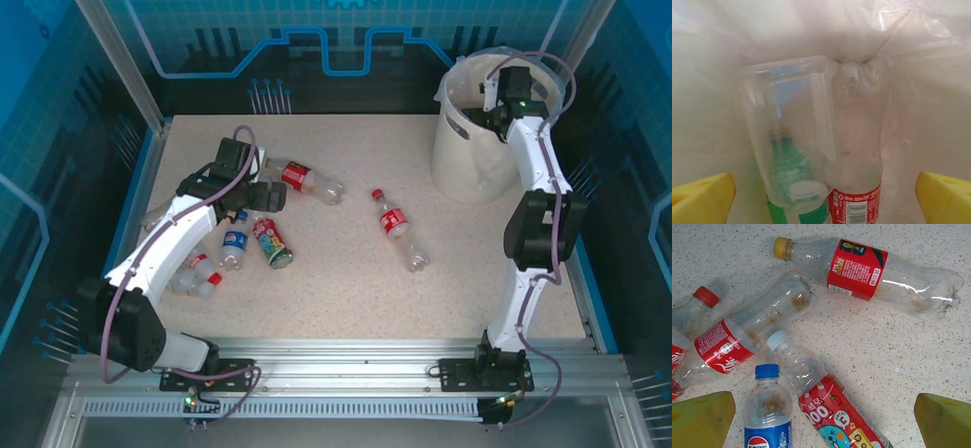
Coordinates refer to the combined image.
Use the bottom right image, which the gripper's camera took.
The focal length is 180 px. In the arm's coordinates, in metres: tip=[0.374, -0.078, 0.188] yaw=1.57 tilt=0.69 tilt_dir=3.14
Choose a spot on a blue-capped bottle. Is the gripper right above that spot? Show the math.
Blue-capped bottle: at (768, 411)
Going straight down, the gripper lands at: (823, 387)
Error right in the picture ≈ -0.065 m
Error up in the picture ≈ -0.027 m
Picture right, in the arm's axes = (cos(yaw), sin(yaw)) = (cos(1.57), sin(1.57)) = (0.001, 1.000)
Picture up, in the arm's axes = (-sin(yaw), cos(yaw)) = (-1.000, 0.001)
Move = error right * picture right + error up * picture up = -0.065 * (0.001, 1.000) + (-0.027) * (-1.000, 0.001) = (0.027, -0.065) m
New position = tip + move = (0.374, -0.078) + (0.027, -0.065) = (0.401, -0.143) m
Length of the move = sqrt(0.027^2 + (-0.065)^2) = 0.070 m
Lined up (within 0.02 m)? 0.070 >= 0.02, so no
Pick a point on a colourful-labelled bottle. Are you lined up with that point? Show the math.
Colourful-labelled bottle: at (833, 408)
Going straight down, the gripper lands at: (823, 387)
Error right in the picture ≈ 0.011 m
Error up in the picture ≈ -0.022 m
Picture right, in the arm's axes = (cos(yaw), sin(yaw)) = (cos(1.57), sin(1.57)) = (0.001, 1.000)
Picture up, in the arm's axes = (-sin(yaw), cos(yaw)) = (-1.000, 0.001)
Move = error right * picture right + error up * picture up = 0.011 * (0.001, 1.000) + (-0.022) * (-1.000, 0.001) = (0.022, 0.011) m
New position = tip + move = (0.374, -0.078) + (0.022, 0.011) = (0.396, -0.067) m
Length of the move = sqrt(0.022^2 + 0.011^2) = 0.025 m
Lined up (within 0.02 m)? 0.025 >= 0.02, so no
